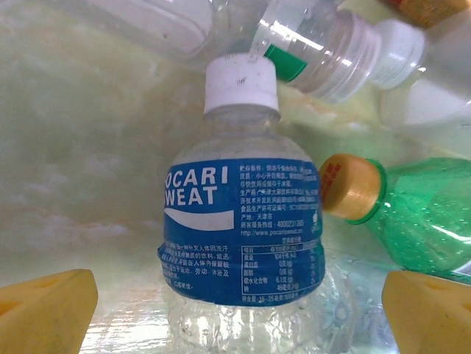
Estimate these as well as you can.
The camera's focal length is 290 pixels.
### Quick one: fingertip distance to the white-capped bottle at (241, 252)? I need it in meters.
0.009 meters away.

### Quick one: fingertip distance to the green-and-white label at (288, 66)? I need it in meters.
0.086 meters away.

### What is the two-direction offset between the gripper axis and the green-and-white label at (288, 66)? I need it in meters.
It's 0.021 meters right and 0.053 meters up.

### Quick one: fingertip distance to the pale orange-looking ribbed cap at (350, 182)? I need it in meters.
0.063 meters away.

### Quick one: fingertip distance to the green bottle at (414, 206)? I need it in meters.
0.088 meters away.

